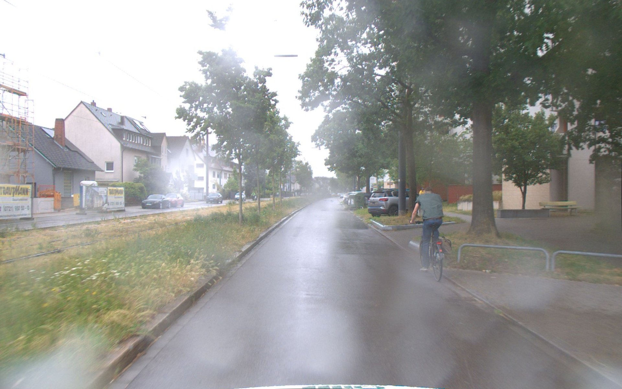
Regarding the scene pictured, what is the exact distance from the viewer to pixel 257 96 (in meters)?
18.0

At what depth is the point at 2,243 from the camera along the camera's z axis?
1569 centimetres

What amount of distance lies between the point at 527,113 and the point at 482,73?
61.0ft

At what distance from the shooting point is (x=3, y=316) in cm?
489

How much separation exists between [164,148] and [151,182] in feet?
47.9

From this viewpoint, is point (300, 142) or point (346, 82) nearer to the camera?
point (346, 82)

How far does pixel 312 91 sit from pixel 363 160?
632 inches

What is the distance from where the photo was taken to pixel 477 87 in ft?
40.6

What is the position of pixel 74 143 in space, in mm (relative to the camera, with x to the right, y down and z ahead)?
(-29750, -5567, 64373)

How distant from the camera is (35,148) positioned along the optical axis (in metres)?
48.4

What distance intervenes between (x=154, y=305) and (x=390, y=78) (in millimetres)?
15642

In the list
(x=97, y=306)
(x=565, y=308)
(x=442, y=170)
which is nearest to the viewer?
(x=97, y=306)

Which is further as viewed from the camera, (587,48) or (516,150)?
(516,150)

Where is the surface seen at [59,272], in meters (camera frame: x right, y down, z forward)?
(-3.61, 1.09, 7.35)

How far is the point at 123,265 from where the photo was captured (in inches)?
309

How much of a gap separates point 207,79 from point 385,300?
12.1 metres

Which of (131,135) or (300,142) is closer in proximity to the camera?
(300,142)

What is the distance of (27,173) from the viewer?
39.4m

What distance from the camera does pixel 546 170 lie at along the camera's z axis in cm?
2879

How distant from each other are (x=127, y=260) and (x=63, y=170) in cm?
4670

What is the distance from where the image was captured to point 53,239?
17.3m

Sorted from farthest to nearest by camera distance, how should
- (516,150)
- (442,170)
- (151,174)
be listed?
1. (151,174)
2. (442,170)
3. (516,150)

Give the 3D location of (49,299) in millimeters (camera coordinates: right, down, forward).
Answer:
(-2755, 1067, 5411)
